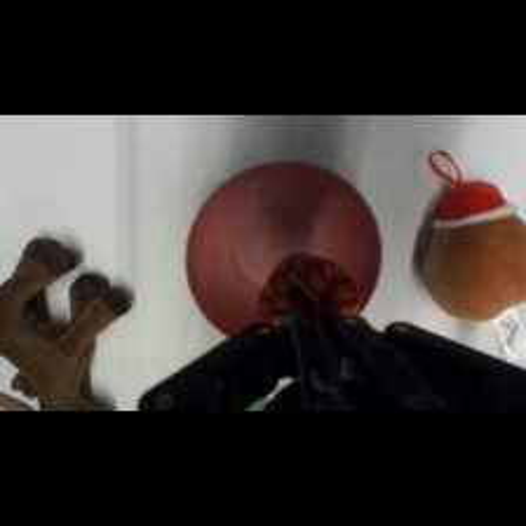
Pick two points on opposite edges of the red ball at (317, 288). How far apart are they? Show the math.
Physical span ≈ 5.2 cm
Opposite edges: (264, 288), (355, 288)
Span in pixels = 355 - 264 = 91 px
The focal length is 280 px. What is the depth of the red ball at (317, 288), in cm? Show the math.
Distance from the camera = focal length * physical span / span in pixels = 280 * 5.2 / 91 = 16.0 cm
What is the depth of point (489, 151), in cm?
29.0
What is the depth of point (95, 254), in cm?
30.7
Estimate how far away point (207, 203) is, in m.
0.25
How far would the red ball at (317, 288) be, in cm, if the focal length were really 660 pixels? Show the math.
Distance from the camera = focal length * physical span / span in pixels = 660 * 5.2 / 91 = 37.7 cm
